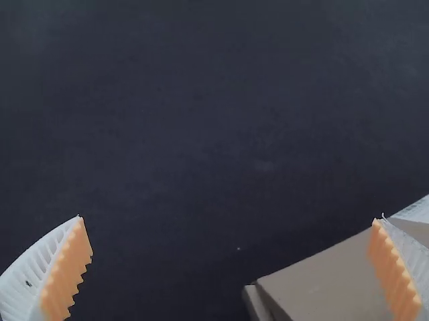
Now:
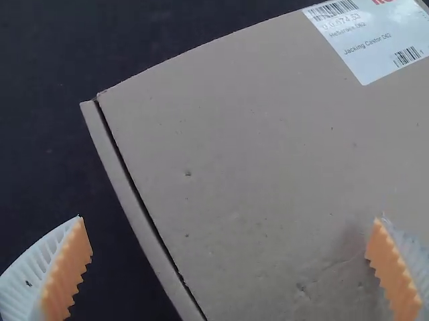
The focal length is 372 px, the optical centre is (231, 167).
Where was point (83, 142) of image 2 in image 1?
[200, 271]
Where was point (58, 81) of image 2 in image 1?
[173, 211]
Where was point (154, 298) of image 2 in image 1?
out of view
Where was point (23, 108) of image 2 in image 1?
[138, 228]
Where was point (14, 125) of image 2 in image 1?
[130, 242]
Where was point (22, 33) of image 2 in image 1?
[126, 147]
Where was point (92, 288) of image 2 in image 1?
out of view
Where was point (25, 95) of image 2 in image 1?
[140, 217]
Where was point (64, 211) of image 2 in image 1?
out of view
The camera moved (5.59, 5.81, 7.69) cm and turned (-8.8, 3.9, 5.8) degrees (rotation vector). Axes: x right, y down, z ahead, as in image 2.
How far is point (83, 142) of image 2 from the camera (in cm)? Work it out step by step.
Match in image 1: (200, 271)
Lens distortion: too large to triangulate
Estimated depth ≈ 21.9 cm
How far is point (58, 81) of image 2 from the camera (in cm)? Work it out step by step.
Match in image 1: (173, 211)
Lens distortion: too large to triangulate
Estimated depth ≈ 23.5 cm
